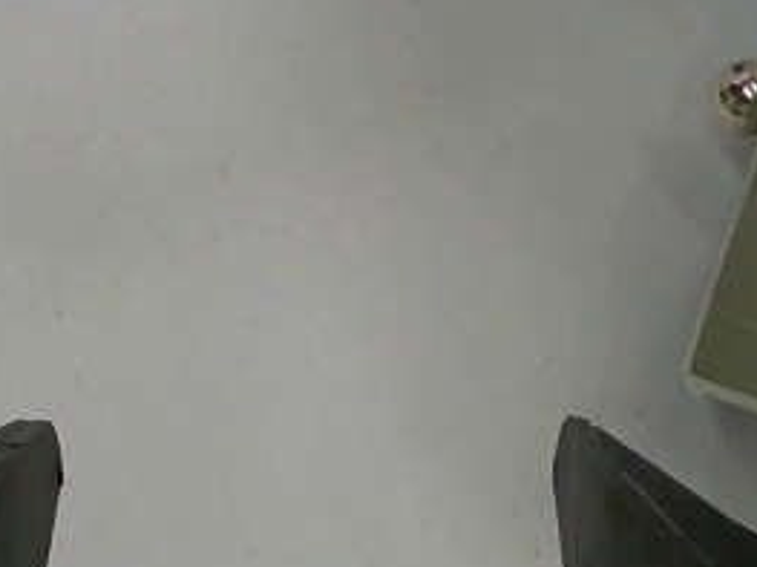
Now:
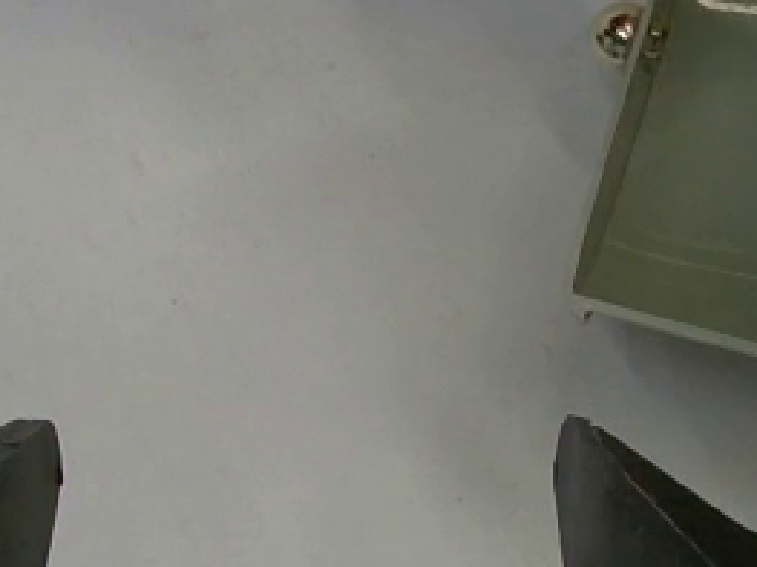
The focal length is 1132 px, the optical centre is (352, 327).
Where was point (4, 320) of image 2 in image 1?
[79, 325]
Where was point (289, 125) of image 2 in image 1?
[383, 147]
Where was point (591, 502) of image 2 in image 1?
on the gripper
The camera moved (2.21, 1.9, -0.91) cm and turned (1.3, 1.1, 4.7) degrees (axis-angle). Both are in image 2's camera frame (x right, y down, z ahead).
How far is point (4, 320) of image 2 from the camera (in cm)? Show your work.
Match in image 1: (79, 325)
Lens distortion: small
Corrected for the turn = (79, 325) rotated by (-1.3, -1.1, -4.7) degrees = (58, 374)
Parallax in x = 58 − 4 = 54 px
Pixels from centre = 58 − 352 = -294 px
Depth = (focal length × move right − pixels from centre × move ahead) / parallax = (1132 × 2.21 − (-294) × (-0.91)) / 54 = (2501.72 − 267.54) / 54 = 2234.18 / 54 = 41.4 cm
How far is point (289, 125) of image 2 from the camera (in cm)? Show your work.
Match in image 1: (383, 147)
Lens distortion: small
Corrected for the turn = (383, 147) rotated by (-1.3, -1.1, -4.7) degrees = (347, 172)
Parallax in x = 347 − 289 = 58 px
Pixels from centre = 347 − 352 = -5 px
Depth = (focal length × move right − pixels from centre × move ahead) / parallax = (1132 × 2.21 − (-5) × (-0.91)) / 58 = (2501.72 − 4.55) / 58 = 2497.17 / 58 = 43.1 cm
